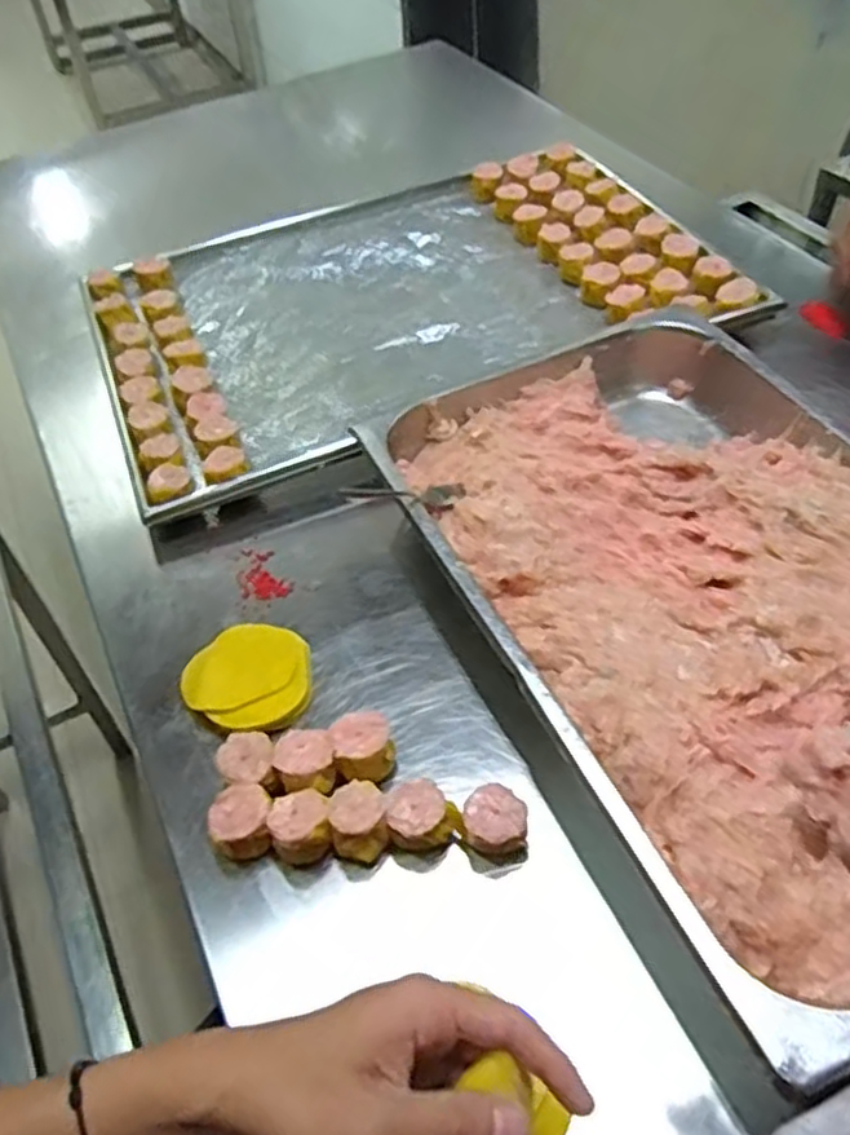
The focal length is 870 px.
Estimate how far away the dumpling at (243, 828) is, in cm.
53.0
